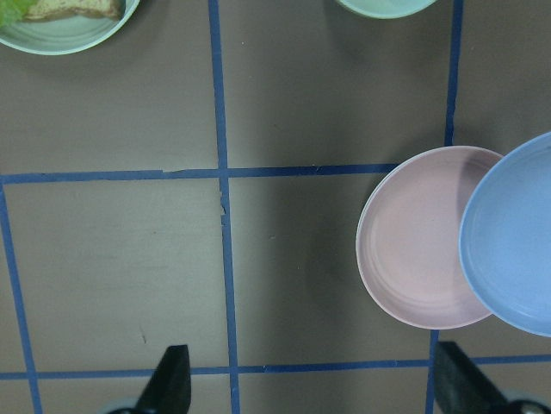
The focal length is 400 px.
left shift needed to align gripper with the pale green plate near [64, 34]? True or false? True
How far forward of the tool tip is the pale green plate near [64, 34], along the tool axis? Around 25.0 cm
